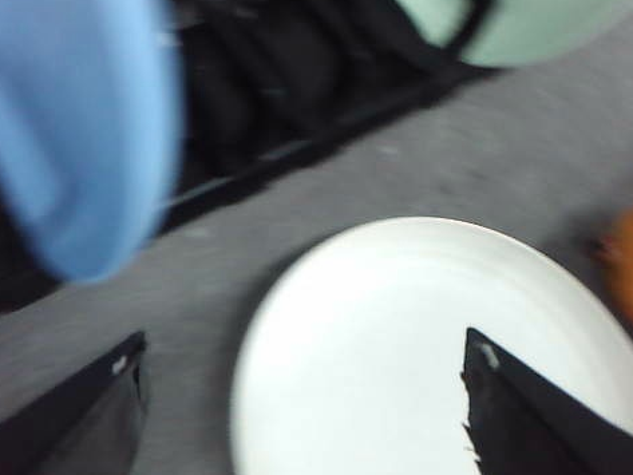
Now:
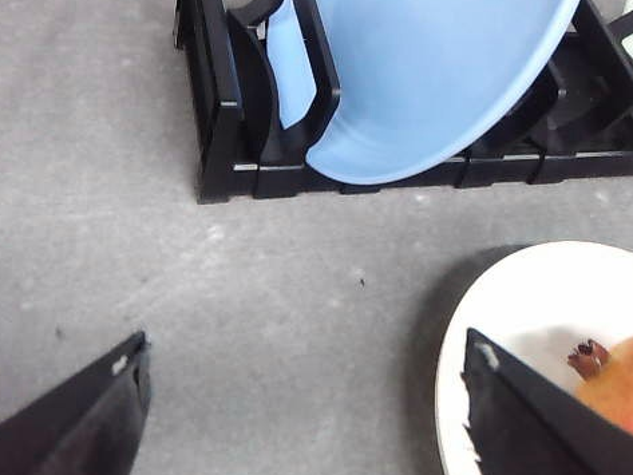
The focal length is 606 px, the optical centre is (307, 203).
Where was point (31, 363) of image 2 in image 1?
out of view
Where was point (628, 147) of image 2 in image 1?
[397, 93]
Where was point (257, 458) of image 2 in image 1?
out of view
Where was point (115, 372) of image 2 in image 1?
on the gripper
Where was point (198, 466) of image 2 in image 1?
out of view
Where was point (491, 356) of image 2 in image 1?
on the gripper
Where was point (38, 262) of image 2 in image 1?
out of view
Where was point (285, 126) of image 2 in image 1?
[11, 227]
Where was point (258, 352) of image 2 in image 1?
out of view
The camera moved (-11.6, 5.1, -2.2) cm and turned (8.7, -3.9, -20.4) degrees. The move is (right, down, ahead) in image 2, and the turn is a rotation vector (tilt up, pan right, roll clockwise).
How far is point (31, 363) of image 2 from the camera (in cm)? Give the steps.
In image 1: out of view, so can't triangulate
Depth ≈ 25.7 cm
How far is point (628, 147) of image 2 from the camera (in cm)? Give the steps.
In image 1: (397, 93)
Lens distortion: small
Corrected for the turn = (397, 93) rotated by (-8.7, 3.9, 20.4) degrees = (454, 229)
Shift in x = 454 − 628 = -174 px
Pixels from centre = 454 − 307 = 147 px
Depth = (focal length × move right − pixels from centre × move ahead) ÷ shift = (606 × (-11.6) − 147 × (-2.2)) ÷ (-174) = (-7029.6 − (-323.4)) ÷ (-174) = -6706.2 ÷ (-174) = 38.5 cm
